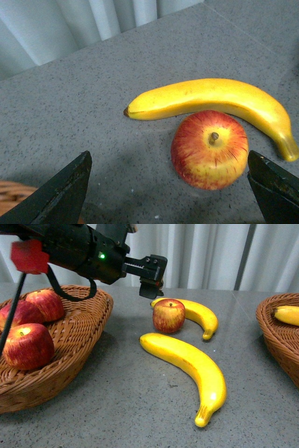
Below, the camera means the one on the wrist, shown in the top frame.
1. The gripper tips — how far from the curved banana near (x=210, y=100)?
13.4 cm.
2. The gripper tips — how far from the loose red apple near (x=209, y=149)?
6.5 cm.
